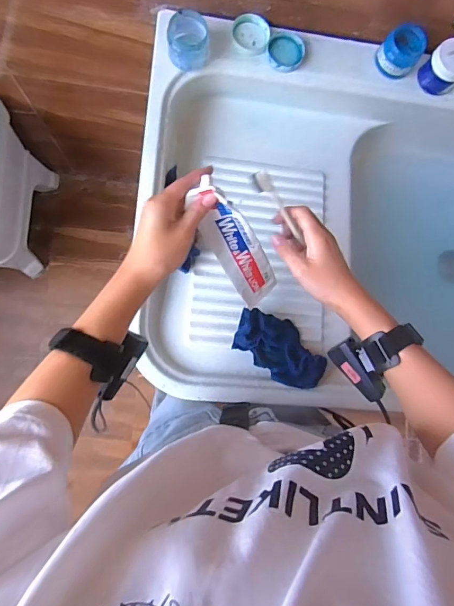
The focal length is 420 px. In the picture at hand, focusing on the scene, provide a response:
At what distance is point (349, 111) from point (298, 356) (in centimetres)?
42.6

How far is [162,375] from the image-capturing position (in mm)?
575

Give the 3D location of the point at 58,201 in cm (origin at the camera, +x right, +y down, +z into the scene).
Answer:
(-54.5, -33.3, 137.3)

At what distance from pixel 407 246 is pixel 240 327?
583 millimetres

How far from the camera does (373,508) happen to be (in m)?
0.257

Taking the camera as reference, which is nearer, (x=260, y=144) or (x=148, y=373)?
(x=148, y=373)

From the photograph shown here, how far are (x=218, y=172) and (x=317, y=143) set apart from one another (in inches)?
7.03

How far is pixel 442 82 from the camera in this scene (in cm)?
61.2

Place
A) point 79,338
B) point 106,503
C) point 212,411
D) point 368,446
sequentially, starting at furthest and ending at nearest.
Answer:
point 212,411, point 79,338, point 368,446, point 106,503

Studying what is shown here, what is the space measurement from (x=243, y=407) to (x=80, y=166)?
1.103 m

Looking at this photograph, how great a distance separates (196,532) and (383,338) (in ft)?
0.864

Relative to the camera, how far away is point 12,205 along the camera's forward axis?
3.516 feet

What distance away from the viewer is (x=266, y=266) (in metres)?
0.525

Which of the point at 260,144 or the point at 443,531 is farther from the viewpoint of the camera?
the point at 260,144

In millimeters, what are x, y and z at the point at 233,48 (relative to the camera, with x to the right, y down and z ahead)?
(11, -382, 613)

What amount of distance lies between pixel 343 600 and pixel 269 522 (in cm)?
4.9

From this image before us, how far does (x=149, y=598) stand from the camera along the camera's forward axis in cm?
19.8

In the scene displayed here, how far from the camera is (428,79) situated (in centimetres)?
62.8

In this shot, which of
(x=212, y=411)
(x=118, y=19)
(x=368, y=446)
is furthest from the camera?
(x=118, y=19)

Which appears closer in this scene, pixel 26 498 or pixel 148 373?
pixel 26 498

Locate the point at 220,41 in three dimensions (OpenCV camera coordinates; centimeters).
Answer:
(-1.0, -39.2, 61.0)

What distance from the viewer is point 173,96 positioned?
0.607m

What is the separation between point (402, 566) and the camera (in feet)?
0.684
